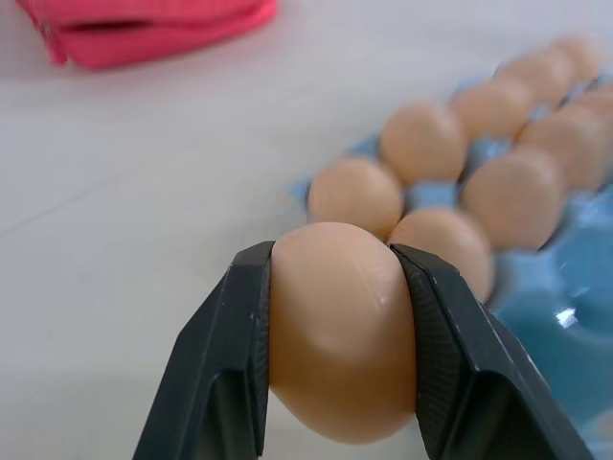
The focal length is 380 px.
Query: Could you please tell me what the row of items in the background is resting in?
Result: A blue tray
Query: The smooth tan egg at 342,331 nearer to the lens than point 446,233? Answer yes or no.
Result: yes
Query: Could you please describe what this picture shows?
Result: A black gripper holds a tan egg above a pale surface, with more eggs in a blue tray behind it and a pinkish-red object at the upper left.
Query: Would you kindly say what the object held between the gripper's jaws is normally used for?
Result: Cooking and eating
